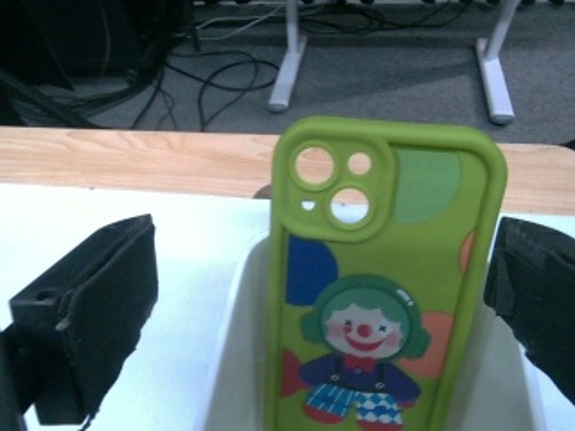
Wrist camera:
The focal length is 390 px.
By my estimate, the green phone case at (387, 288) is 146 millimetres from the camera.
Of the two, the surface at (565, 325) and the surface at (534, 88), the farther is the surface at (534, 88).
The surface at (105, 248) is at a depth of 73 millimetres.
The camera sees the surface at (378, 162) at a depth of 130 millimetres.
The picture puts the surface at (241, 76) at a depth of 1580 millimetres.
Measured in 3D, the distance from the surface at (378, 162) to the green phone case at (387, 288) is 48 millimetres.
